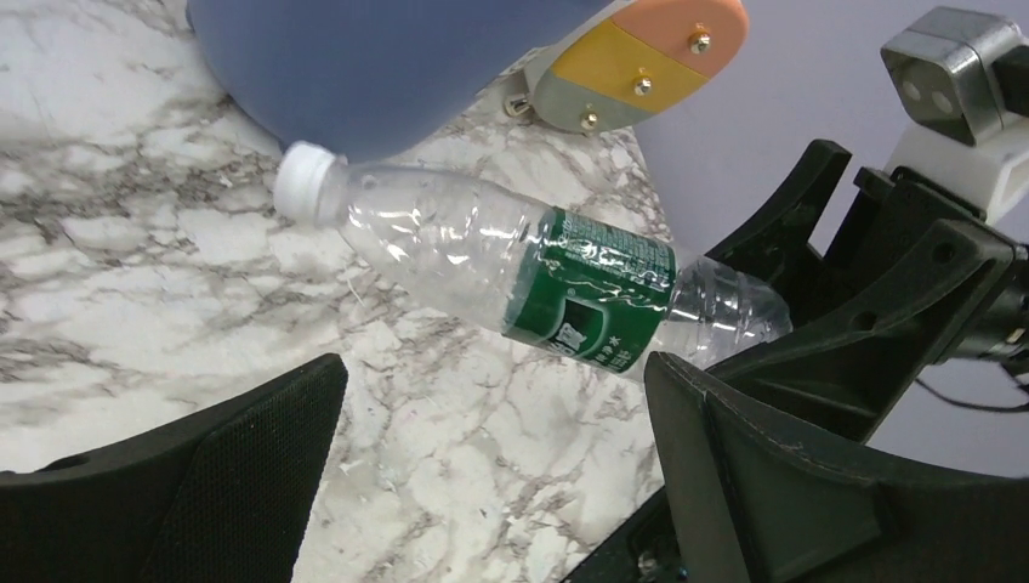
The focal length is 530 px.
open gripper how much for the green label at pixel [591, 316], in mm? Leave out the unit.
55
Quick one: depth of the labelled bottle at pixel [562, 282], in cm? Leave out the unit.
20.8
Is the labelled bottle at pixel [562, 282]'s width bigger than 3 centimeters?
Yes
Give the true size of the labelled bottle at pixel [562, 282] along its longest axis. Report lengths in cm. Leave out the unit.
20.4
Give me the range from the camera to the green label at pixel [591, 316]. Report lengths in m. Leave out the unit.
0.213
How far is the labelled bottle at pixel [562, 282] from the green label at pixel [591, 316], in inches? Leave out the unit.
0.7
